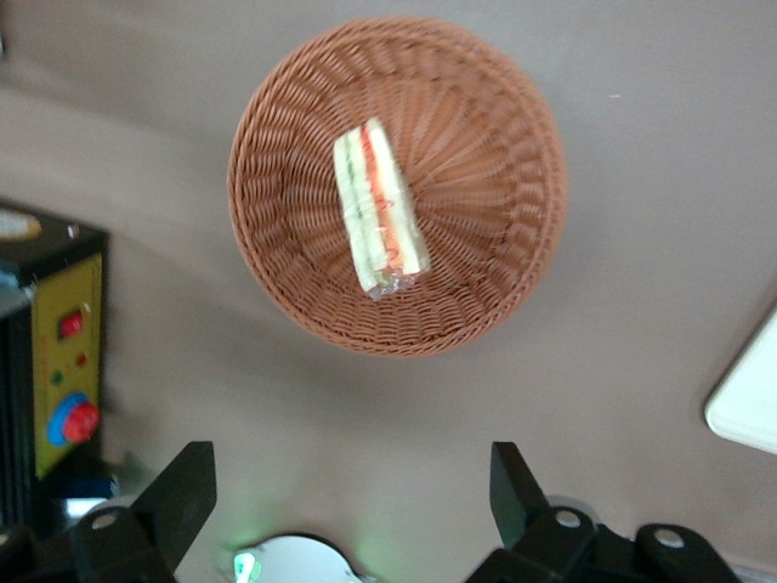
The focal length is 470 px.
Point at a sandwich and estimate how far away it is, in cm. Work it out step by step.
Position in the image: (379, 210)
Edge pixels: (343, 219), (410, 197)
Size in the image = √((410 - 343)² + (219 - 197)²) = 71 px
Physical size ≈ 5.7 cm
Depth = focal length × physical size / size in the image = 470 × 5.7 / 71 = 37.7 cm
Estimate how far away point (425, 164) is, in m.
0.430
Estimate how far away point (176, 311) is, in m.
0.530
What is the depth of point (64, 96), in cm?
45.0
